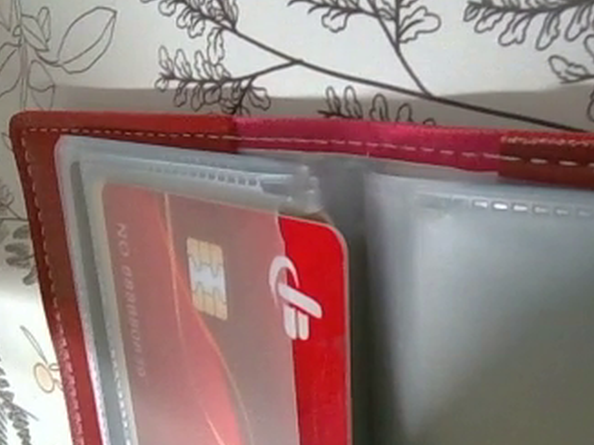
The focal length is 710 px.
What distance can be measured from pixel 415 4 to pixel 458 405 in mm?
49

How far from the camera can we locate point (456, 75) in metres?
0.08

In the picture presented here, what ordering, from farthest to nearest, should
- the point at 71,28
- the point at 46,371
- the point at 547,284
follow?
the point at 46,371
the point at 71,28
the point at 547,284

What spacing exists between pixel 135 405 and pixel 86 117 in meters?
0.05

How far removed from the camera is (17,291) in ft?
0.56

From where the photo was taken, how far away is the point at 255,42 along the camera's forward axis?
0.338 ft

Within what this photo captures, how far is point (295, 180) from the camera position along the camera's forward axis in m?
0.09

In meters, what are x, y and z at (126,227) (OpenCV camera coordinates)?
(-0.028, 0.001, 0.117)

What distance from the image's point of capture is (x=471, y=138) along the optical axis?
3.13 inches

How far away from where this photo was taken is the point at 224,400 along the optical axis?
110mm

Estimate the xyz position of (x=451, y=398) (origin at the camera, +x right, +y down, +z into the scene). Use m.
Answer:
(0.019, 0.022, 0.086)

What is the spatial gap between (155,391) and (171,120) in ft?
0.15

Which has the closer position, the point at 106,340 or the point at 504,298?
the point at 504,298

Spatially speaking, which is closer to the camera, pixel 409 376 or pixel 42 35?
pixel 409 376

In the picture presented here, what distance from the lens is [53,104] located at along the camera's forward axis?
0.14 m

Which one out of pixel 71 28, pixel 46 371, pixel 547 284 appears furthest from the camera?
pixel 46 371

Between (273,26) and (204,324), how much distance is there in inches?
1.75

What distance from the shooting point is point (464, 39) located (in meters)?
0.08

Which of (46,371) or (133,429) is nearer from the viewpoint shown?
(133,429)

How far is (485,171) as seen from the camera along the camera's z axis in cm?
7.9

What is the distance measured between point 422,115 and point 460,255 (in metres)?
0.02

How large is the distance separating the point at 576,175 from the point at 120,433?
4.01 inches

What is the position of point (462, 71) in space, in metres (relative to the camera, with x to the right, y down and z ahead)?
(0.019, -0.017, 0.083)
